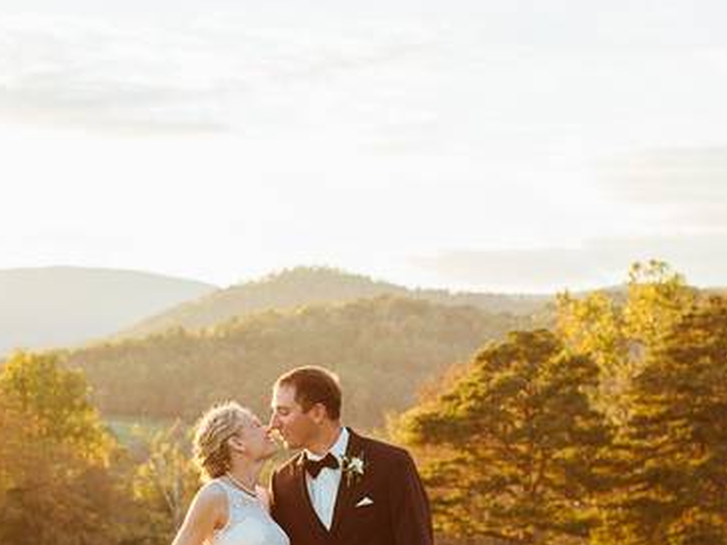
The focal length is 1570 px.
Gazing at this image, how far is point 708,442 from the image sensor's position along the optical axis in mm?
45625

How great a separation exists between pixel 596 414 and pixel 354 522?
4434 cm

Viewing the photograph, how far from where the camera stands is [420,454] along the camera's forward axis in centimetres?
5565

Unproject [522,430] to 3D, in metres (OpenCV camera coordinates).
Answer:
(5.10, 5.11, 51.03)

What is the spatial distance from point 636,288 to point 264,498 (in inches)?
2088

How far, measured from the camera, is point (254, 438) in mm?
7143

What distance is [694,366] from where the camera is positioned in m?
46.3

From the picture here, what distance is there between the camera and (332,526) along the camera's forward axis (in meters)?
7.27

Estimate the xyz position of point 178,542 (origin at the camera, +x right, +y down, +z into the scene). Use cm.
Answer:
(-84, 122, 706)

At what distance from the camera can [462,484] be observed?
5164 cm

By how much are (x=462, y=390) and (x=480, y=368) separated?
1064 millimetres

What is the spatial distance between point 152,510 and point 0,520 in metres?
13.7

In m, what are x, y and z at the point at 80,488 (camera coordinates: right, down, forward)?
(-11.80, 9.02, 64.93)

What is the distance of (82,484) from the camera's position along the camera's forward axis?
65.4 metres

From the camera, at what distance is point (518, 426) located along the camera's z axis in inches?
2012

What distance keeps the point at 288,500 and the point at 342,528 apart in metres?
0.30

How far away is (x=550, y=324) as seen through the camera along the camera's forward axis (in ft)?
217

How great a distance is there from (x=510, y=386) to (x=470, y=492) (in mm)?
3751
